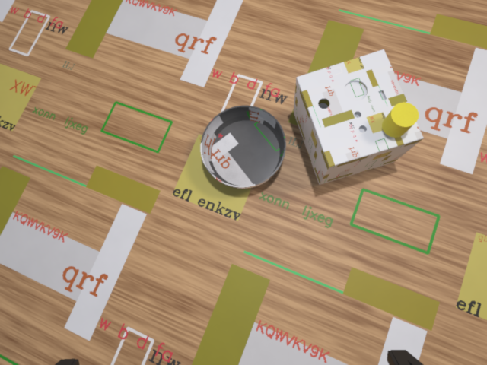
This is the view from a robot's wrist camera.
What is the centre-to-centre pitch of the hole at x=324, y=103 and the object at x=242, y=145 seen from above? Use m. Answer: 0.086
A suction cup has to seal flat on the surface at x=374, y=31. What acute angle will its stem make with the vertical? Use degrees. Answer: 0
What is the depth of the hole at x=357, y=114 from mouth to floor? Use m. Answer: 0.006
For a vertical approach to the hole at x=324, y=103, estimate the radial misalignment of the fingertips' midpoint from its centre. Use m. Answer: 0.186
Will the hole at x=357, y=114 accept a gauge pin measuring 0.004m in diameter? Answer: Yep
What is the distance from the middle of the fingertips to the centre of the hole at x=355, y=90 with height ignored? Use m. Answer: 0.208
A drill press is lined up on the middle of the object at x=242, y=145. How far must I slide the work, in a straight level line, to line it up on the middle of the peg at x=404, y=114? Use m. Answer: 0.144
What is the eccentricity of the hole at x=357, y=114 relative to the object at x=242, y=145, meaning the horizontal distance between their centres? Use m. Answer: 0.113
